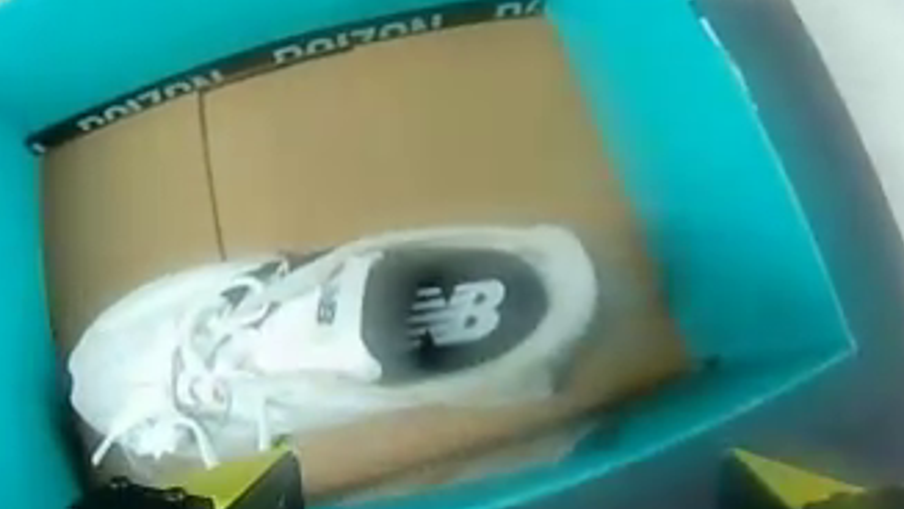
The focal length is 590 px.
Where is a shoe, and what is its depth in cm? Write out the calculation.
Location: (219, 358)
Edges: (316, 256), (351, 419)
Apparent span = sqrt((351 - 316)^2 + (419 - 256)^2) = 167 px
True span ≈ 6.9 cm
Depth = focal length * true span / apparent span = 590 * 6.9 / 167 = 24.4 cm
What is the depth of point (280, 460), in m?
0.10
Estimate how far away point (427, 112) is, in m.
0.37
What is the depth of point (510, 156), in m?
0.37
